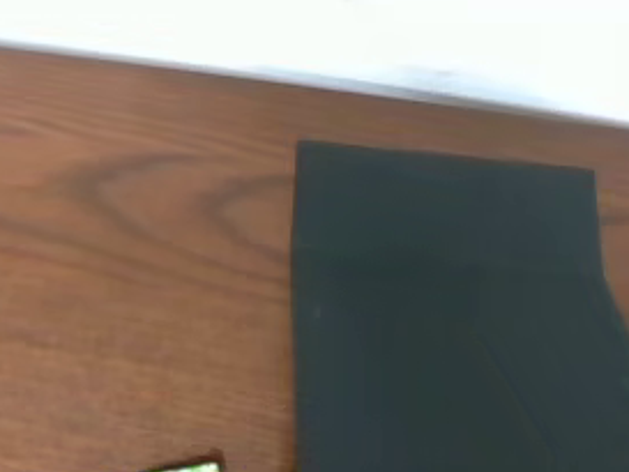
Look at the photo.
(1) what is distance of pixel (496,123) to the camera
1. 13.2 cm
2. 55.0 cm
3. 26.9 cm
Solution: 2
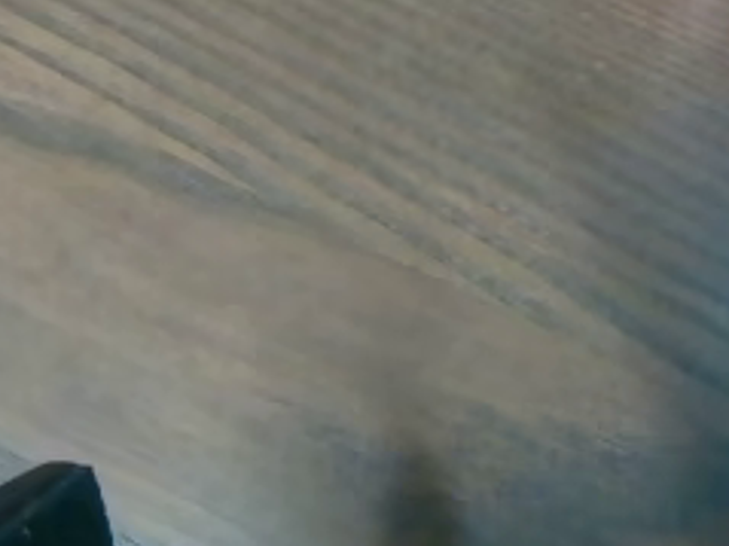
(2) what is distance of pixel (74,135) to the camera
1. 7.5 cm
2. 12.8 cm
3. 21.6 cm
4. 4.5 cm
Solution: 3
